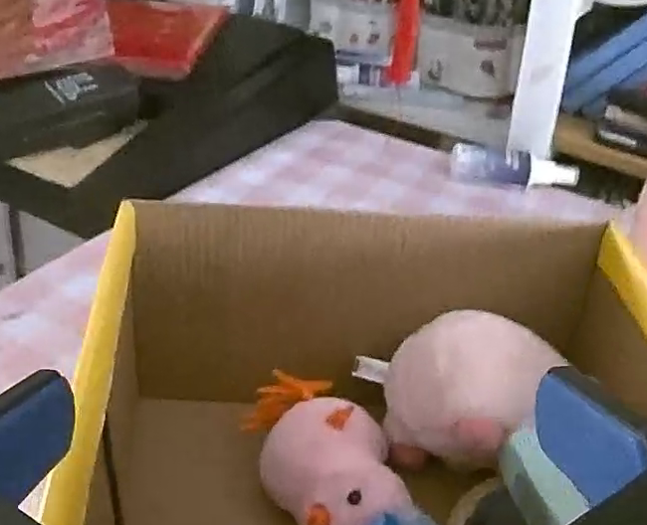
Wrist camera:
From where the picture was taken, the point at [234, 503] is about 332mm away.
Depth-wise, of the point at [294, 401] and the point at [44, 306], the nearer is the point at [294, 401].
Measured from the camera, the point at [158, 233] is 327mm away.
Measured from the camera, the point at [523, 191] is 644mm away.
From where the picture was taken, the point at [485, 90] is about 824mm away.
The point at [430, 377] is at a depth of 320mm.
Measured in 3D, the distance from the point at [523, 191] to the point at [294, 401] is 381mm.
